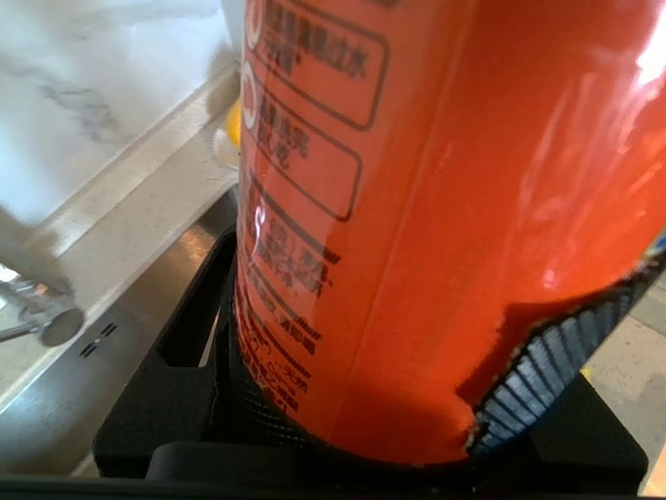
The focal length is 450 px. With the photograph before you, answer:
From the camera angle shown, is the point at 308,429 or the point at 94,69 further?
the point at 94,69

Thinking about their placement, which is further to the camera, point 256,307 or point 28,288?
point 28,288

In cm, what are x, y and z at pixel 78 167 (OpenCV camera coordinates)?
(-27.4, -8.8, 46.2)

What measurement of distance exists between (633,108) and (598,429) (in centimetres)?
5.7

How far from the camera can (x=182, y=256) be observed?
54.1cm

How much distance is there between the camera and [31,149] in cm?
41.1

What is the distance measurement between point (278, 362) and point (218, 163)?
23.26 inches

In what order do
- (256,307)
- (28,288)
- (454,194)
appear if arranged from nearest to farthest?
(454,194) < (256,307) < (28,288)

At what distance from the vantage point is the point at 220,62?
1.856ft

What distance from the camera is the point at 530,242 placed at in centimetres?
4.9

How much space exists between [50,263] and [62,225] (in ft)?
0.144

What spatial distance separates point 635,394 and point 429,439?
0.476 metres

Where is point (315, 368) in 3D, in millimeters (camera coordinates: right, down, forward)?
(-3, 17, 62)

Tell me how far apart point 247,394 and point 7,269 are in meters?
0.423

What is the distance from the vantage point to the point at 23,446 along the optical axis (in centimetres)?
43.9

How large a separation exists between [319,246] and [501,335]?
0.025m

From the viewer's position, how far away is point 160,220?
0.566 m

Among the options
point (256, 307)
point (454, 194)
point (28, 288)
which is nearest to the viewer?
point (454, 194)

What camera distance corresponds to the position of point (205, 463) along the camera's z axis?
0.197ft

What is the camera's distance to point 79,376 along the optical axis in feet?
1.521

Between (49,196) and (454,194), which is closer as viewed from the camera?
(454,194)

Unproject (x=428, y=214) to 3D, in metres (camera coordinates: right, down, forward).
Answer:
(0.010, -0.004, 0.048)

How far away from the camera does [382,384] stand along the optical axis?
60mm
